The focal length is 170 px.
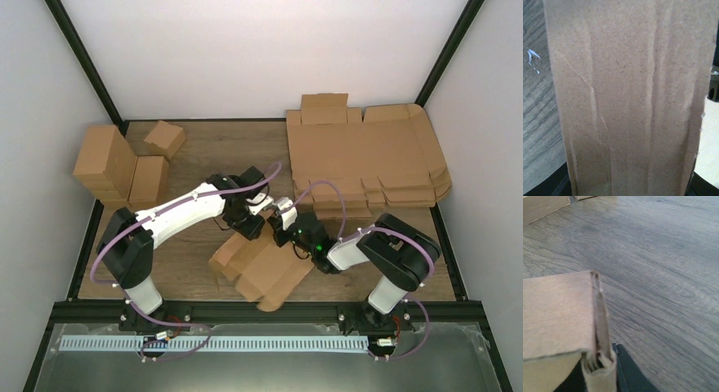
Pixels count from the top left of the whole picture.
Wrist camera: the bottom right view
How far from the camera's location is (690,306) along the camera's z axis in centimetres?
20.5

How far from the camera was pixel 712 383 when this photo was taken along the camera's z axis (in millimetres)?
151

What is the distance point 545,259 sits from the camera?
27.3 cm

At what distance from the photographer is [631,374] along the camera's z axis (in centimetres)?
6.3

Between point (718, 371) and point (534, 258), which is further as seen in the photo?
point (534, 258)

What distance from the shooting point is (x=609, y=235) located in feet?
1.044

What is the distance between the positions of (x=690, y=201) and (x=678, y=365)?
38.4 centimetres

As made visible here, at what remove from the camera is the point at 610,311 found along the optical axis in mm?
201

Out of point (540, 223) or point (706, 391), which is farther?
point (540, 223)

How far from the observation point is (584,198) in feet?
1.463

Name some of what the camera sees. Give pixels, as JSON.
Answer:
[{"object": "box", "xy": [600, 318]}]

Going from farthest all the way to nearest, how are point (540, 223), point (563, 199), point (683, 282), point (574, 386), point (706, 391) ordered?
1. point (563, 199)
2. point (540, 223)
3. point (683, 282)
4. point (706, 391)
5. point (574, 386)

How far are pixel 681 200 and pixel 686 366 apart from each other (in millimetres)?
386

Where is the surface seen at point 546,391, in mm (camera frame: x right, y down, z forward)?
(-53, 69, 118)

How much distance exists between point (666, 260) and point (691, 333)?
0.120 m

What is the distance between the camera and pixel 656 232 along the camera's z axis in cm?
31.7

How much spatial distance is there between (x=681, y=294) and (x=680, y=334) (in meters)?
0.055

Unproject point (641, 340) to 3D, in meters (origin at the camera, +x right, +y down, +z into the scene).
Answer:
(0.020, 0.046, 0.177)
